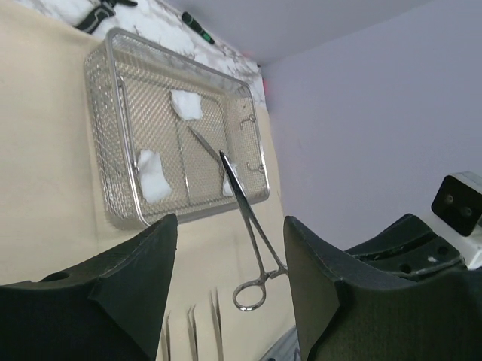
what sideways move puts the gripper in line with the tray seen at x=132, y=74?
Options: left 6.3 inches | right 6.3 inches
left 6.3 inches
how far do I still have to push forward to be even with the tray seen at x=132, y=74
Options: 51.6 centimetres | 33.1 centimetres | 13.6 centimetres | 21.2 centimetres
33.1 centimetres
